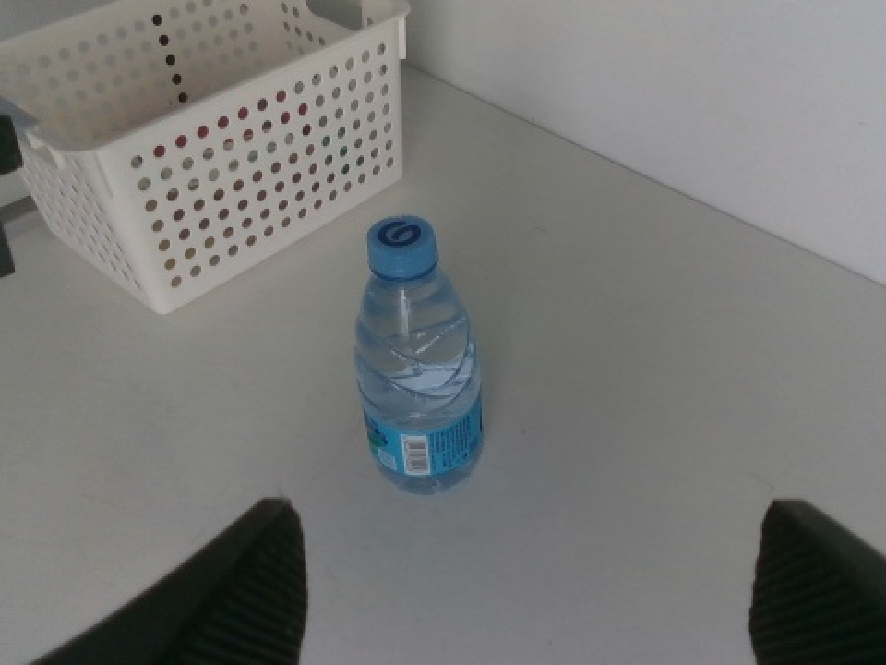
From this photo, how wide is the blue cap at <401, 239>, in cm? 3.1 cm
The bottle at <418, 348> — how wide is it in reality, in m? 0.060 m
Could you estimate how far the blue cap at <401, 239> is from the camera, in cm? 38.5 cm
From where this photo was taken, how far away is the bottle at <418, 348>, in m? 0.403 m
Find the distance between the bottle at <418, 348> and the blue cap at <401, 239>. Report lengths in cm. 5.4 cm
